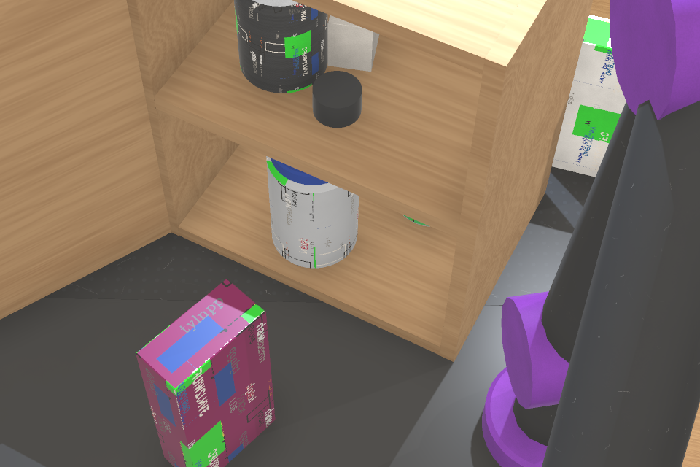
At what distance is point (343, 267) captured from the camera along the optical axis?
3.661 ft

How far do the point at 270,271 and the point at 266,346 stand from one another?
7.63 inches

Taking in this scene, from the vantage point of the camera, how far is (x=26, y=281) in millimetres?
1074

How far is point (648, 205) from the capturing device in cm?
56.3

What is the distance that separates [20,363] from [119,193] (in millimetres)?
178

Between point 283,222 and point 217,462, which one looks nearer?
point 217,462

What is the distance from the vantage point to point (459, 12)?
0.78m

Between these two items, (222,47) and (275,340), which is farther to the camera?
(275,340)

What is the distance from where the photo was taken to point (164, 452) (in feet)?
3.31

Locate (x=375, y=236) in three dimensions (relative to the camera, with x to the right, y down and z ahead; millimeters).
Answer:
(25, 2, 1137)

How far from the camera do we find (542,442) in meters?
0.99

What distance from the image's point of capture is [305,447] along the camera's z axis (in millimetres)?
1028

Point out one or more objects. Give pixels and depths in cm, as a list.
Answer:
- cylinder (337, 99): 95.4 cm

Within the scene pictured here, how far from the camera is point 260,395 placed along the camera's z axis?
0.98 meters

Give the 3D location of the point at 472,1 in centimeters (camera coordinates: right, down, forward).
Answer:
(8.2, -15.4, 78.9)

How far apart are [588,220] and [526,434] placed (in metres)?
0.32

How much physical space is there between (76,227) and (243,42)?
24.1 cm

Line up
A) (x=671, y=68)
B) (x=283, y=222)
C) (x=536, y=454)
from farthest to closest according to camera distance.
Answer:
1. (x=283, y=222)
2. (x=536, y=454)
3. (x=671, y=68)
